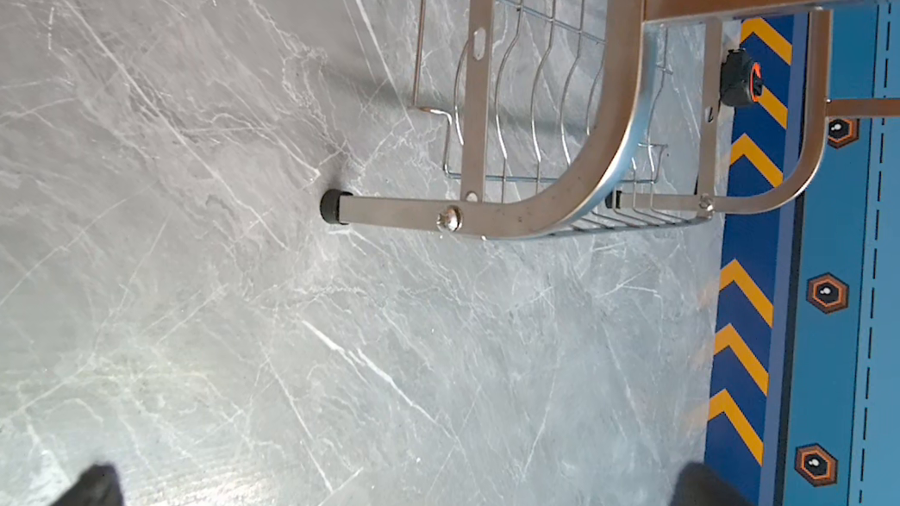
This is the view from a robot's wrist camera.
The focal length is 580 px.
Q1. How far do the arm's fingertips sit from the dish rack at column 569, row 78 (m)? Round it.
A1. 0.39 m

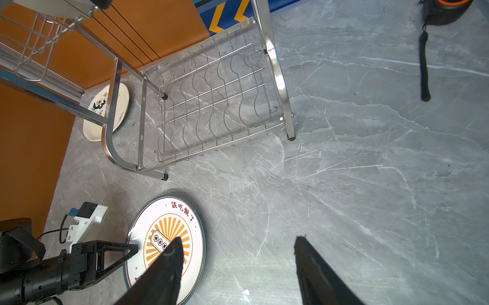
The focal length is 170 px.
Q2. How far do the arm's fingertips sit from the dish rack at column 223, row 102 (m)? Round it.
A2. 0.37 m

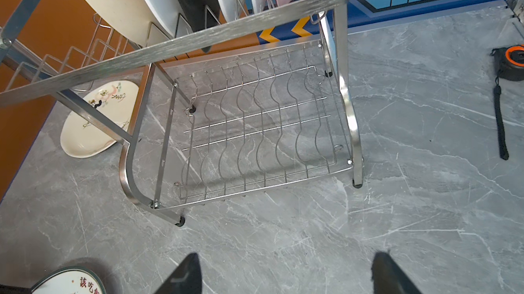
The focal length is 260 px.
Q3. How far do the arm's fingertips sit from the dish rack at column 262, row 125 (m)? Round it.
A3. 0.44 m

